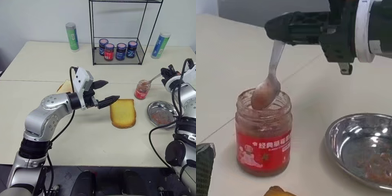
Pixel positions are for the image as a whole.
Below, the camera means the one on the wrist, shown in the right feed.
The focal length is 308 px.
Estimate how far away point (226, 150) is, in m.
0.358
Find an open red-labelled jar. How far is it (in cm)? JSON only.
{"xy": [263, 131], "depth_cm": 29.0}
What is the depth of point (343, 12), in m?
0.280
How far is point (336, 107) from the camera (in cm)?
45.9
